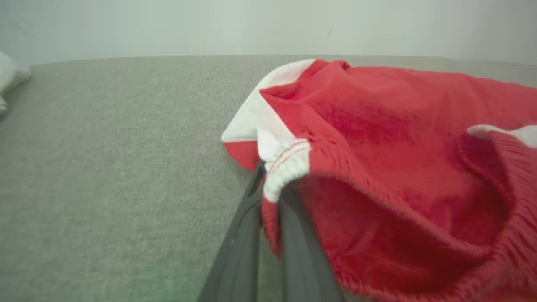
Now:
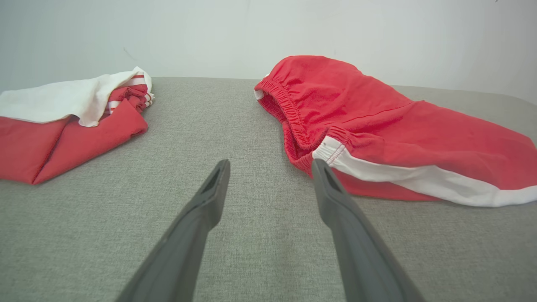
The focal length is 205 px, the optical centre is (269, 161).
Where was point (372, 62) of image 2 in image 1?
[370, 24]
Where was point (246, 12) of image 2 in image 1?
out of view
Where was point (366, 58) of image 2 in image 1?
[361, 19]
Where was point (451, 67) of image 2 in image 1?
[466, 29]
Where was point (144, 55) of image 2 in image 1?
[48, 30]
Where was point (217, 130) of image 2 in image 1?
[88, 180]
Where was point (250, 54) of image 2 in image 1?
[200, 17]
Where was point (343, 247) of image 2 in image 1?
on the gripper
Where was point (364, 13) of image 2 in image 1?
out of view
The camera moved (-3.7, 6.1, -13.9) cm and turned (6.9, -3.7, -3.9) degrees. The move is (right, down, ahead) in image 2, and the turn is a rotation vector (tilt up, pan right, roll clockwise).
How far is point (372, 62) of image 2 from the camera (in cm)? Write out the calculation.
Match in image 1: (370, 24)
Lens distortion: small
Corrected for the turn = (370, 24) rotated by (-6.9, 3.7, 3.9) degrees = (387, 60)
Shift in x = 387 - 372 = 15 px
Pixels from centre = 387 - 269 = 118 px
Depth = (focal length * move right - pixels from centre * move ahead) / shift = (205 * (-3.7) - 118 * (-13.9)) / 15 = (-758.5 - (-1640.2)) / 15 = 881.7 / 15 = 58.8 cm
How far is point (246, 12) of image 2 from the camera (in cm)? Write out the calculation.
Match in image 1: out of view, so can't triangulate
Depth by eye ~ 50.4 cm
